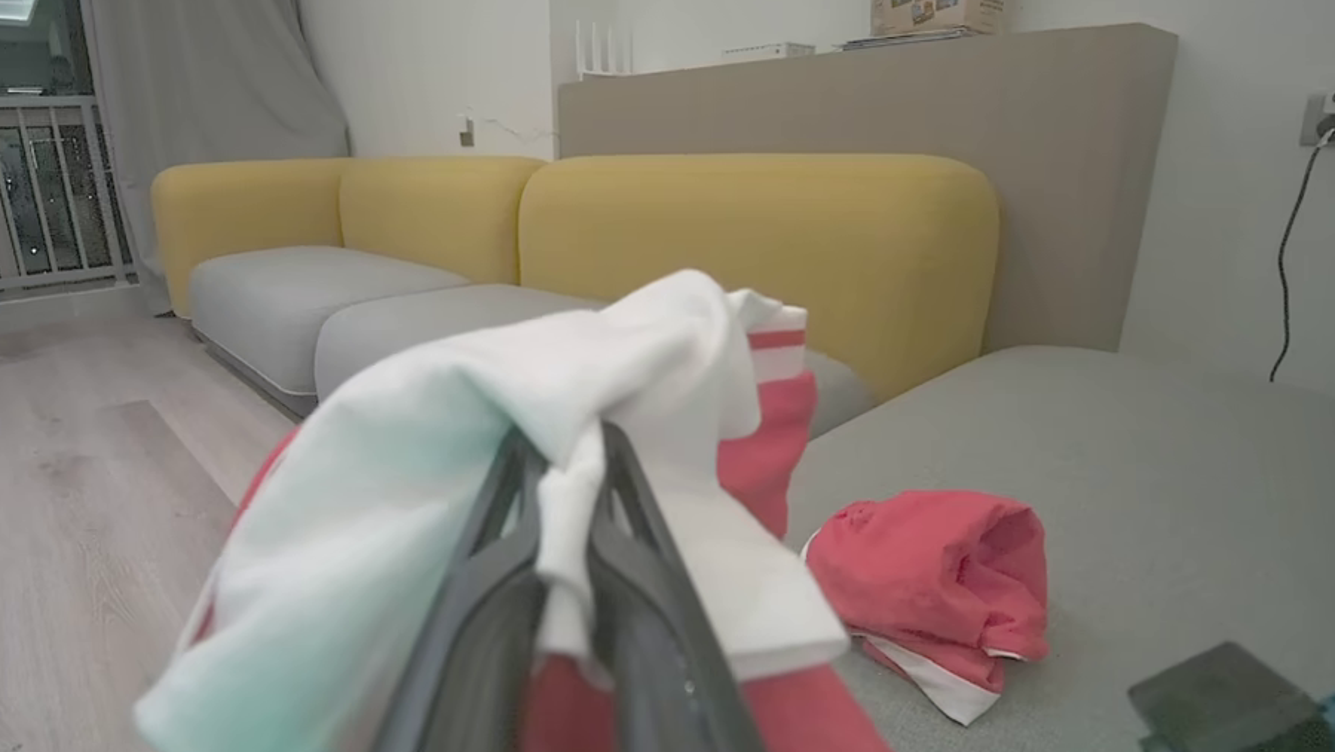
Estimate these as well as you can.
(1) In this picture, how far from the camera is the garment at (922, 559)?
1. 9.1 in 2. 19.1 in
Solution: 2
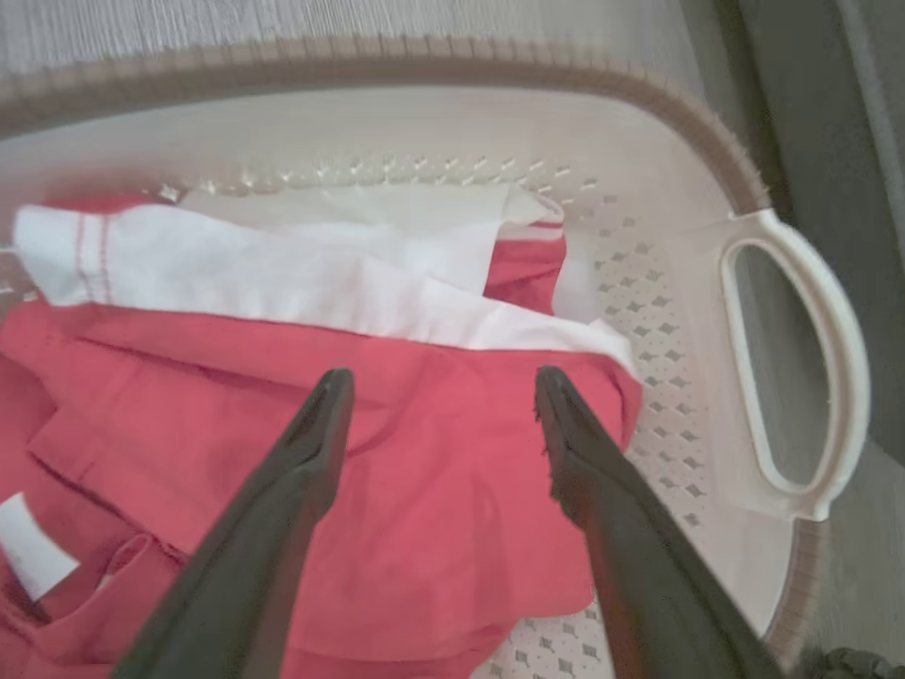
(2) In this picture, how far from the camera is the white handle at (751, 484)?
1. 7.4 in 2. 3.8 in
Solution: 1
